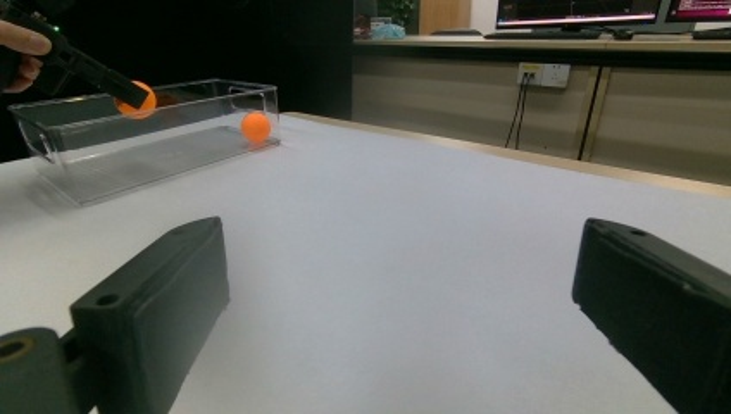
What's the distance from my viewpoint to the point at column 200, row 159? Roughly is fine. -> Roughly 44 centimetres from the viewpoint.
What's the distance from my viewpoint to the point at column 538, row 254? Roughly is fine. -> Roughly 27 centimetres from the viewpoint.
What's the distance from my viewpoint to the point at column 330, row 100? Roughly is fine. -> Roughly 130 centimetres from the viewpoint.
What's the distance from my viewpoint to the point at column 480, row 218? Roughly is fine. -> Roughly 32 centimetres from the viewpoint.
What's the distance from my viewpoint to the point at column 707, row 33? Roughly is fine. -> Roughly 129 centimetres from the viewpoint.
